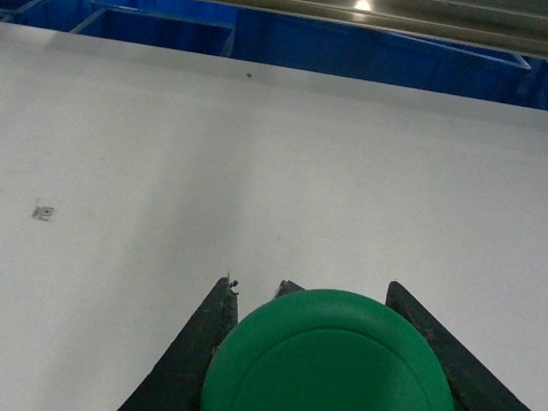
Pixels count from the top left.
- How far back from the lens is point (59, 227)? [centimeters] Digits only.
= 32.3
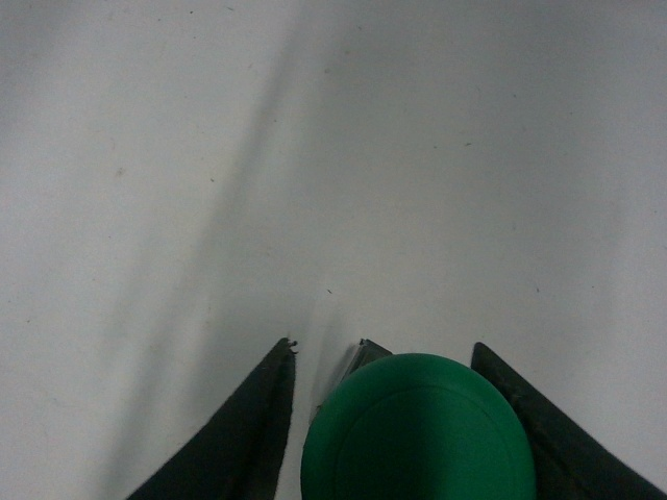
- How far back from the lens is point (149, 420)? [centimeters] Digits only.
= 13.2
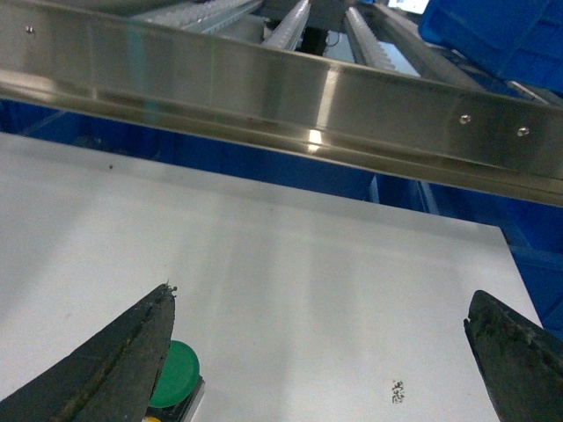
- How far back from the lens is the green button seen at (176, 374)? [centimeters] Digits only.
= 20.2
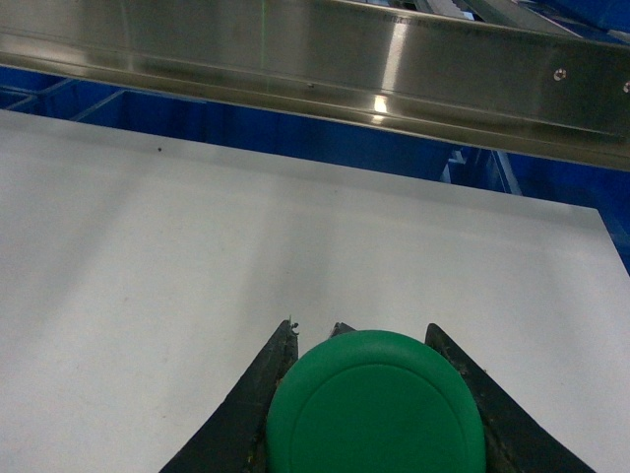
- How far back from the lens is the counter seen at (149, 247)? [centimeters] Digits only.
= 34.9
